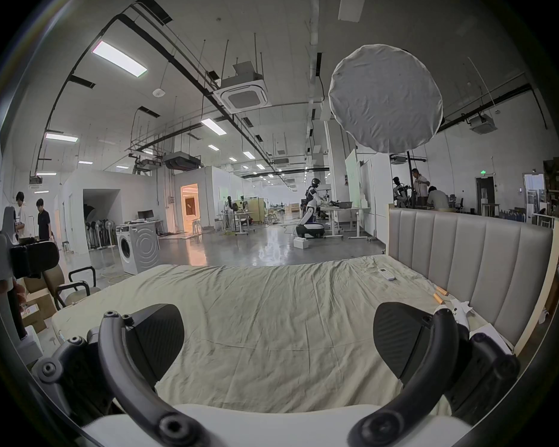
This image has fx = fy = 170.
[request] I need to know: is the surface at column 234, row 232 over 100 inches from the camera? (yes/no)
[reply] Yes.
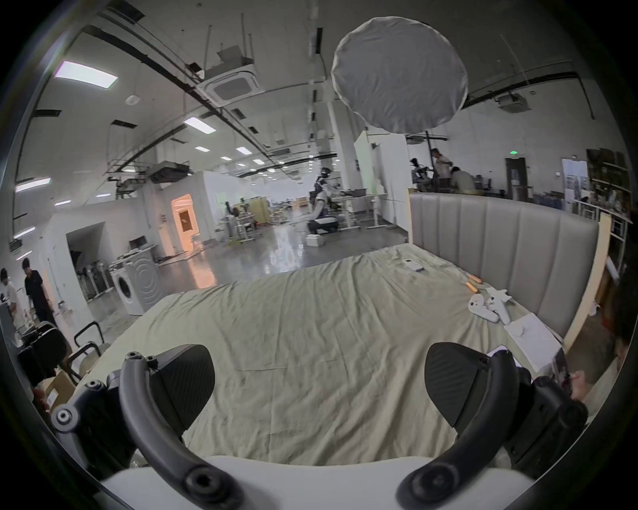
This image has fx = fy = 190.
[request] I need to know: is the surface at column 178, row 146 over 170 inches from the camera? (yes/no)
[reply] Yes.
